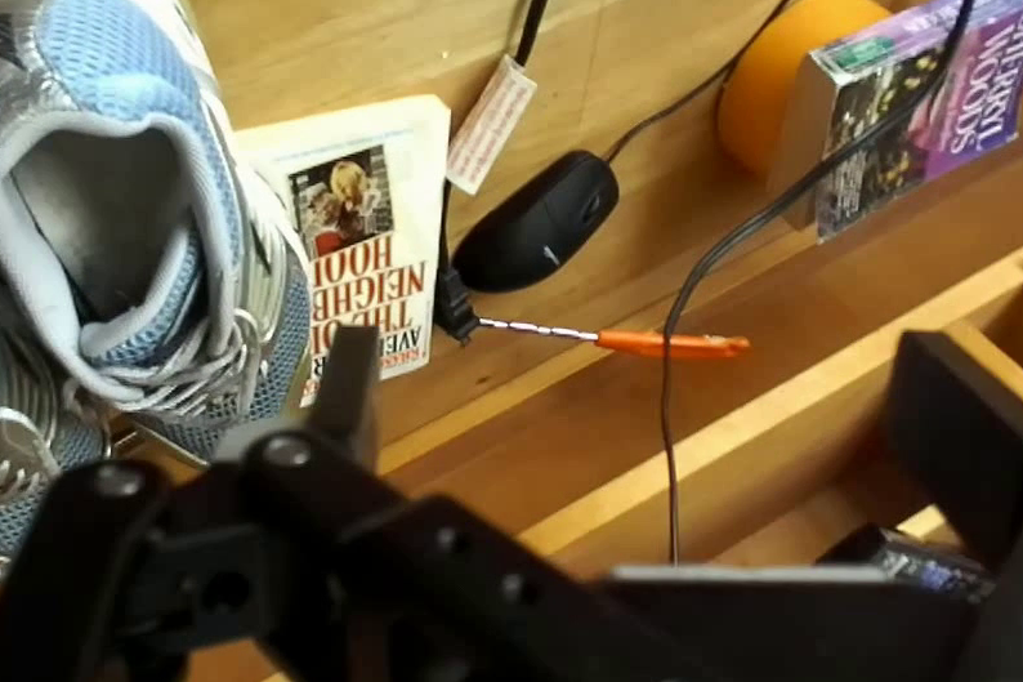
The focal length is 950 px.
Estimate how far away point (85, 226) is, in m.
0.319
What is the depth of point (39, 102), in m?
0.256
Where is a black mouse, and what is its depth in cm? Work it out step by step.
Pixel: (522, 243)
Endpoints: (467, 286), (611, 170)
Span in the image = √((611 − 467)² + (286 − 170)²) = 185 px
Physical span ≈ 10.4 cm
Distance = focal length × physical span / span in the image = 950 × 10.4 / 185 = 53.4 cm
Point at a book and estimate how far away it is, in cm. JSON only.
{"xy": [349, 161], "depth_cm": 43.4}
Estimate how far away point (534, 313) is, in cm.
61.4
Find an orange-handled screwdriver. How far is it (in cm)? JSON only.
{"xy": [635, 342], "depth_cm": 57.5}
